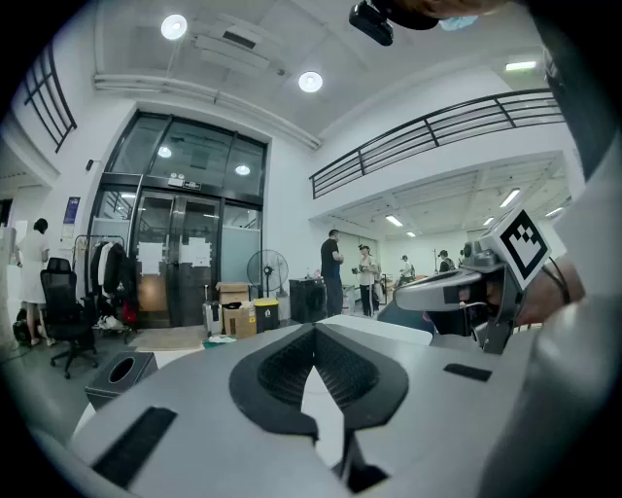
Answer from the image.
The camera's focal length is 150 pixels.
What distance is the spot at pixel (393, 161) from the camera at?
approx. 2337 millimetres

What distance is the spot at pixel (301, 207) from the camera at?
approx. 3692 millimetres

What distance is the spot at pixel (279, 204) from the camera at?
approx. 3293 millimetres

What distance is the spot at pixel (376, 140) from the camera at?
approx. 2509 millimetres

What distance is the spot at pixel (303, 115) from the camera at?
approx. 2966 millimetres

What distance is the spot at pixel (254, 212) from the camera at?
approx. 3247 millimetres

